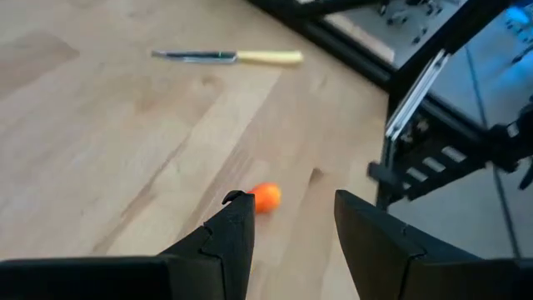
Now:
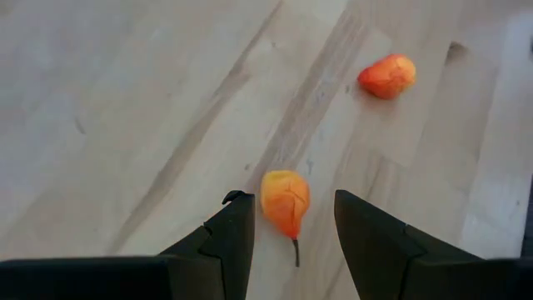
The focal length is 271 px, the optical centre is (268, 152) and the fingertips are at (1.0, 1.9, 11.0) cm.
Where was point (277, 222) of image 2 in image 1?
out of view
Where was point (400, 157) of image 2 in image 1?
[272, 259]
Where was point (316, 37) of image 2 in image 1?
[214, 163]
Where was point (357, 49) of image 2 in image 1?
[244, 174]
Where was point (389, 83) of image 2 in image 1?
[262, 204]
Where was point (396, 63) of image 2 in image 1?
[267, 190]
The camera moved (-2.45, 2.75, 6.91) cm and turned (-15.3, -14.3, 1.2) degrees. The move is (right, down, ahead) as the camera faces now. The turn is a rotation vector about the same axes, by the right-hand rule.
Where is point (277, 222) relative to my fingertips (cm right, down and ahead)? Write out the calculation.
Match in image 1: out of view, so can't triangulate
Depth by eye ≈ 14.4 cm
Right of the camera = (x - centre x) × depth / focal length = (277 - 268) × 14.4 / 271 = 0.5 cm
Down from the camera = (y - centre y) × depth / focal length = (222 - 152) × 14.4 / 271 = 3.7 cm
From the fingertips = (right, down, depth) - fingertips = (0.5, 3.7, 14.4) - (1.0, 1.9, 11.0) = (-0.5, 1.8, 3.4) cm
If I closed now, would that point be between the fingertips? no
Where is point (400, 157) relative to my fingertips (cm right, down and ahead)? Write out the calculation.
Match in image 1: (272, 259)
Lens distortion: small
With the camera's turn undone = (272, 259) rotated by (15.3, 14.3, -1.2) degrees = (341, 183)
Parallax in x = 341 - 400 = -59 px
Pixels from centre = 341 - 268 = 73 px
Depth = (focal length × move right - pixels from centre × move ahead) / parallax = (271 × (-2.45) - 73 × 6.91) / (-59) = (-663.95 - 504.43) / (-59) = -1168.38 / (-59) = 19.8 cm
Right of the camera ≈ 9.8 cm
Down from the camera ≈ 0.3 cm
From the fingertips = (right, down, depth) - fingertips = (9.8, 0.3, 19.8) - (1.0, 1.9, 11.0) = (8.8, -1.6, 8.8) cm
If I closed now, would that point be between the fingertips? no
